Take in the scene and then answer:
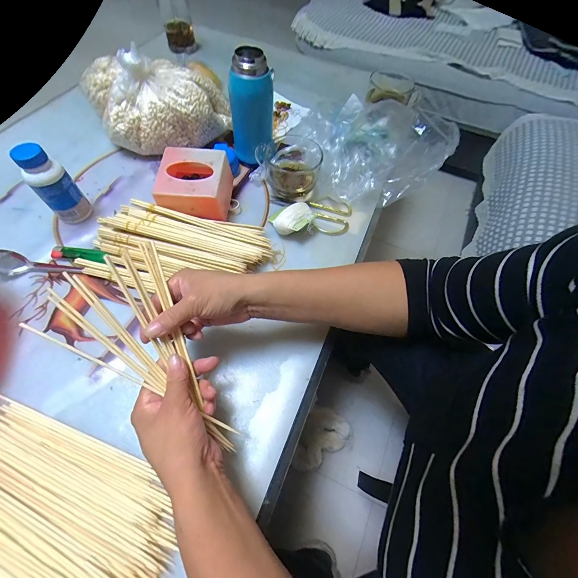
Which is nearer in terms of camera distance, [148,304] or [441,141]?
[148,304]

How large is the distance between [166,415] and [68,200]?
426 mm

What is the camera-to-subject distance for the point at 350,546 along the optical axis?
64.9 centimetres

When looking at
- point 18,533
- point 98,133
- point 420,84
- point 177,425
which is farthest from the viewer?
point 420,84

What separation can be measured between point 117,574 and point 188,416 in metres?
0.18

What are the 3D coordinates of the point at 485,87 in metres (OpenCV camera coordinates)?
(0.754, -0.771, 1.074)

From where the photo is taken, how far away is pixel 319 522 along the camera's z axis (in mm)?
671

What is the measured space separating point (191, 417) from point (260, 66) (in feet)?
1.80

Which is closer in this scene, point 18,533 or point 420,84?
point 18,533

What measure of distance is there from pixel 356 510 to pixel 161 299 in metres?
0.72

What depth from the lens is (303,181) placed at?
565 mm

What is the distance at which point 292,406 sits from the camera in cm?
38.0

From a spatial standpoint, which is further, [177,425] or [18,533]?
[18,533]

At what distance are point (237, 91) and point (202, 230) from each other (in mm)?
263

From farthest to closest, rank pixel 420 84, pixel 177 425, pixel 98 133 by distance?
pixel 420 84 → pixel 98 133 → pixel 177 425

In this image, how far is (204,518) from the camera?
232 mm

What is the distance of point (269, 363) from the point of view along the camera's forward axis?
0.41 meters

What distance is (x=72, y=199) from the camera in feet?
1.55

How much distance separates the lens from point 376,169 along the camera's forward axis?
1.917 ft

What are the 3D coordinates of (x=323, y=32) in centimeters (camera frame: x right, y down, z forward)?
(17.9, -134.0, 146.6)

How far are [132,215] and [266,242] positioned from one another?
231 mm

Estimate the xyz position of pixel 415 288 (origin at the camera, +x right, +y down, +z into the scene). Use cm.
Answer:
(17.5, 0.0, 38.7)

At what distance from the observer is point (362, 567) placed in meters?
0.63
